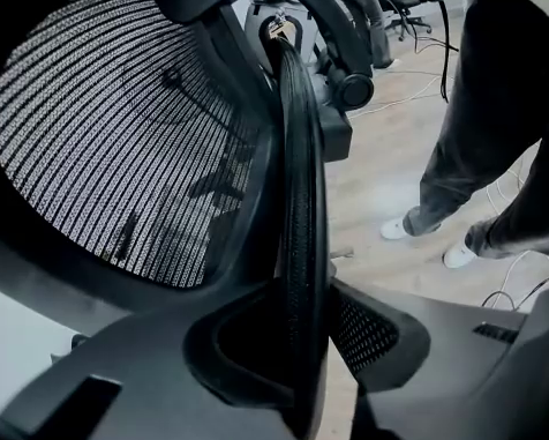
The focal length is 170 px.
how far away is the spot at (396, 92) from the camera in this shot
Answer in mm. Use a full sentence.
In camera coordinates, the spot at (396, 92) has a depth of 1077 millimetres.
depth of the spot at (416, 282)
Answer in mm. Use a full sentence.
Looking through the camera, the spot at (416, 282) is about 770 millimetres away.
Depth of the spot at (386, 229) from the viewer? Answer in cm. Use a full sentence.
The estimated depth of the spot at (386, 229) from the camera is 90.9 centimetres.
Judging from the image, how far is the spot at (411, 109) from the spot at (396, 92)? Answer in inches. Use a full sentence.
The direct distance between the spot at (411, 109) and the spot at (396, 92) works out to 10.9 inches.
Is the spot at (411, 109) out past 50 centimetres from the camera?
yes
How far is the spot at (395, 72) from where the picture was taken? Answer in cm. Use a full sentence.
The distance between the lens and the spot at (395, 72) is 111.7 centimetres.
